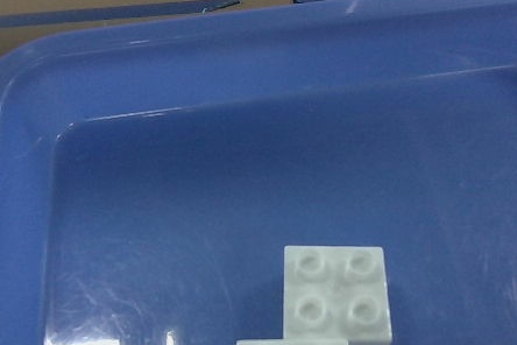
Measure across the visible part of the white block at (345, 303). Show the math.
Physical size ~ 3.2 cm
Edges: (285, 303), (388, 304)
Size in pixels = sqrt((388 - 285)**2 + (304 - 303)**2) = 103 px
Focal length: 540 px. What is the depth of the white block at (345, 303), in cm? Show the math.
Distance = focal length * physical size / size in pixels = 540 * 3.2 / 103 = 16.8 cm
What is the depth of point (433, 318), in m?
0.18
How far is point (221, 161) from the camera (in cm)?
22.3
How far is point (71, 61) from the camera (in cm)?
22.1
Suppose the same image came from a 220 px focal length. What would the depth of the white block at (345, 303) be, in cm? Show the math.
Distance = focal length * physical size / size in pixels = 220 * 3.2 / 103 = 6.8 cm
